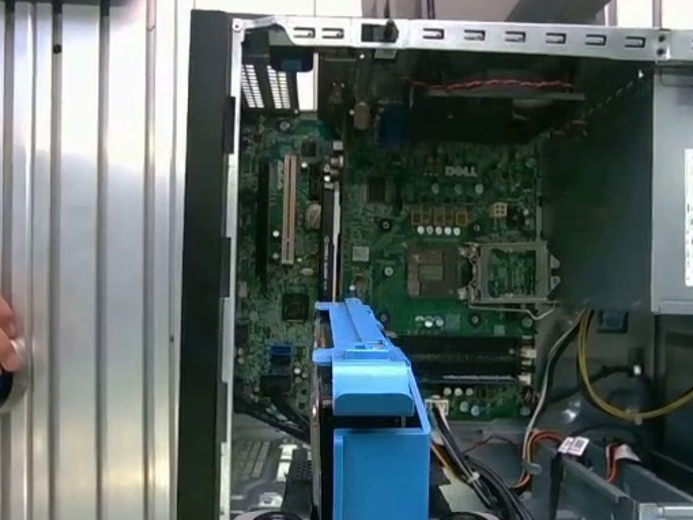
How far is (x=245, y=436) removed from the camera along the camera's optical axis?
429 millimetres

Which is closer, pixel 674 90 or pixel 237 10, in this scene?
pixel 674 90

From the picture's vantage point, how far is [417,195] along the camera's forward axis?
0.445 meters

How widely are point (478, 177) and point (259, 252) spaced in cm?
18.9

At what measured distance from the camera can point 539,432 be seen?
16.58 inches

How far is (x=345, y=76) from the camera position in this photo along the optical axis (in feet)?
1.146

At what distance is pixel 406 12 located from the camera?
1.511ft

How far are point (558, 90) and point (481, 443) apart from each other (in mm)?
279

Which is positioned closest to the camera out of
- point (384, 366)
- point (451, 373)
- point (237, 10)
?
point (384, 366)

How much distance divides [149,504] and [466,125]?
388mm

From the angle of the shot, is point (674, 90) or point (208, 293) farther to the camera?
point (674, 90)

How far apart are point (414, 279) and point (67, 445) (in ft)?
1.051

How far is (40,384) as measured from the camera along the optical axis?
0.437 metres

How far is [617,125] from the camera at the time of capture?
34.8cm

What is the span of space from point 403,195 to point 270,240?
0.374 feet

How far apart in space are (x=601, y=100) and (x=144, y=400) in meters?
0.411

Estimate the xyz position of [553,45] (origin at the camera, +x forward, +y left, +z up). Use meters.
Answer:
(0.295, -0.110, 0.114)

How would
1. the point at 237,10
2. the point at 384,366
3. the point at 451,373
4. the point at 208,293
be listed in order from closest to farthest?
the point at 384,366 → the point at 208,293 → the point at 451,373 → the point at 237,10

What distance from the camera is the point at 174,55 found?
1.509ft

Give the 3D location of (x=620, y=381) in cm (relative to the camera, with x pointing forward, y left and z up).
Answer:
(45.5, -22.9, -10.2)

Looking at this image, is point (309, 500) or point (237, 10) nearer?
point (309, 500)

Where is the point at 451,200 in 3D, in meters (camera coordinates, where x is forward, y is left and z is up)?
(0.446, -0.085, 0.048)

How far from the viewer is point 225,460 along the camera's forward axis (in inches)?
10.91
